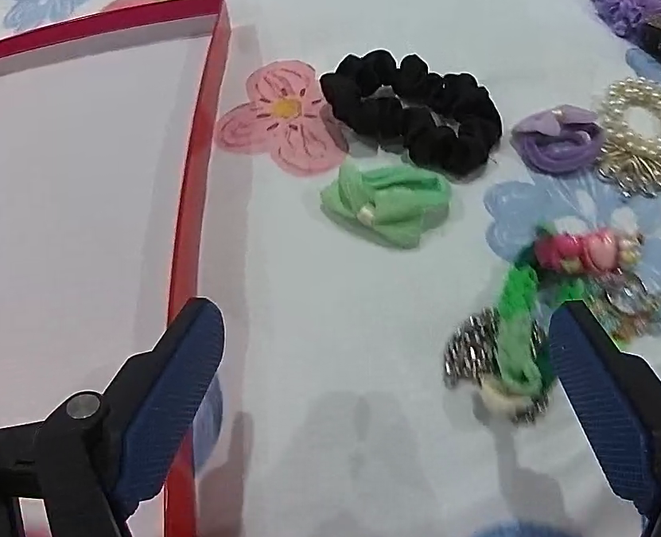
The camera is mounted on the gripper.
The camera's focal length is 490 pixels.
What is the distance between the camera and the black scrunchie at (x=409, y=110)?

I'd estimate 220 mm.

What is the distance between the camera and the shallow red box at (x=197, y=161)?

I'd estimate 212 mm.

What is the distance between the camera and the surface at (x=551, y=44)?

I'd estimate 264 mm.

What is the distance between the camera and the surface at (x=94, y=519)?

I'd estimate 58 mm.

